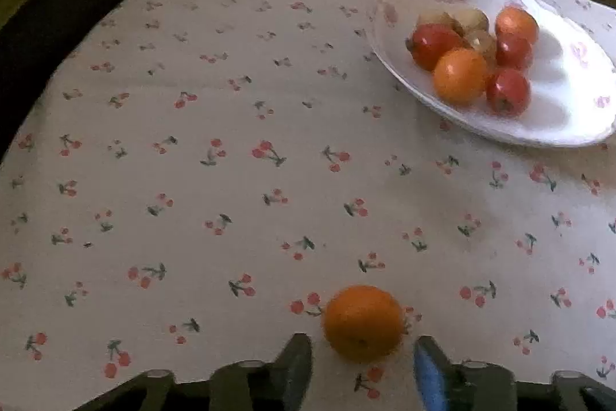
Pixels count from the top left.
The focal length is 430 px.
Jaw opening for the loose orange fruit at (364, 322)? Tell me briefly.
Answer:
I'd say 0.031 m.
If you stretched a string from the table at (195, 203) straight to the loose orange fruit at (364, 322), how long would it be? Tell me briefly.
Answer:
About 0.112 m apart.
